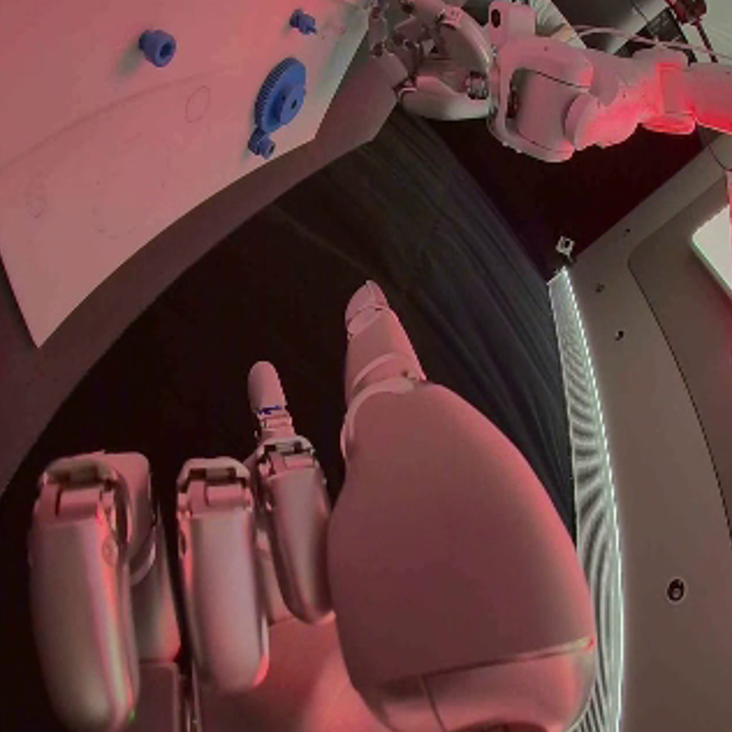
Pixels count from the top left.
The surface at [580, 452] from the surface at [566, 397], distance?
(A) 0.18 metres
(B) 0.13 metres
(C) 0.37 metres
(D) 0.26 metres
(C) 0.37 metres
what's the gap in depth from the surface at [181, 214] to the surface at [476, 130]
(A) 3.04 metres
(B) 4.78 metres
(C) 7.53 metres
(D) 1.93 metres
(D) 1.93 metres
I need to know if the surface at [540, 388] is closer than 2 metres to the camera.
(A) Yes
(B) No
(A) Yes
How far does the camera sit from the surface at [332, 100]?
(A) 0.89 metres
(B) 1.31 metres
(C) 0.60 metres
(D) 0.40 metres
(D) 0.40 metres
